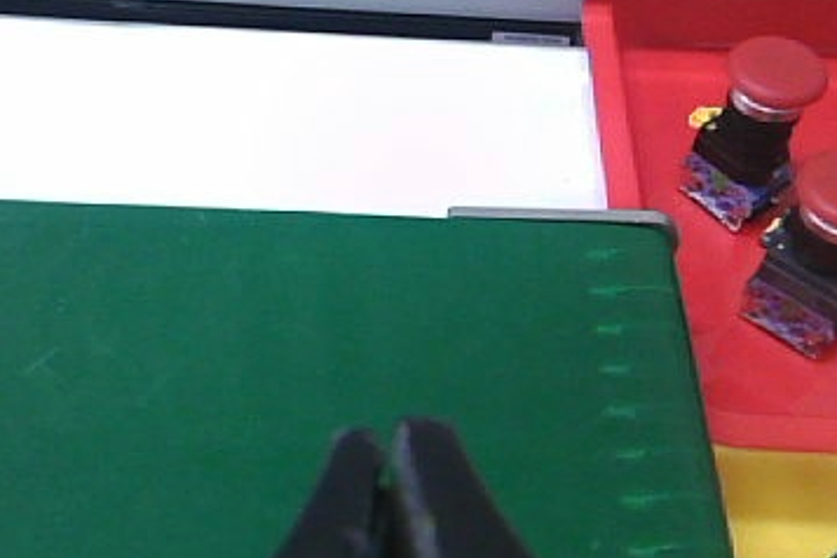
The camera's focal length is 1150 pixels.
Input: To get to the yellow tray at (767, 521), must the red tray at (638, 167) move right or left in the picture?
Output: right
Input: In this photo, which way must the yellow tray at (767, 521) travel vertically to reach the red tray at (638, 167): up or down?
Output: up
